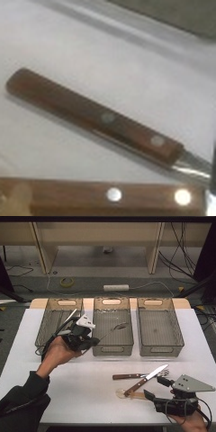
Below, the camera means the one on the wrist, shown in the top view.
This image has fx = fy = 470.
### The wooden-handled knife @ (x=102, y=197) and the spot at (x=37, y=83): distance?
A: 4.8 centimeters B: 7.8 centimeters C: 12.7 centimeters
B

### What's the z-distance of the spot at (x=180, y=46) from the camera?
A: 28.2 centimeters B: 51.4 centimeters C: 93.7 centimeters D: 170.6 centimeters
A

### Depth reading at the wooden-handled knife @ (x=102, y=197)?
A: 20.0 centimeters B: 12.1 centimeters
A

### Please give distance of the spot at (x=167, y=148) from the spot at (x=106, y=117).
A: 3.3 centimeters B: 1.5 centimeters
A

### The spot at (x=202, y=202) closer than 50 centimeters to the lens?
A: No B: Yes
B

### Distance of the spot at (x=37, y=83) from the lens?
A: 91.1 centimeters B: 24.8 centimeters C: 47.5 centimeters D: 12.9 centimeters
B

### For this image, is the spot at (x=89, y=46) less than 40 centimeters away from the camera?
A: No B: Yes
B

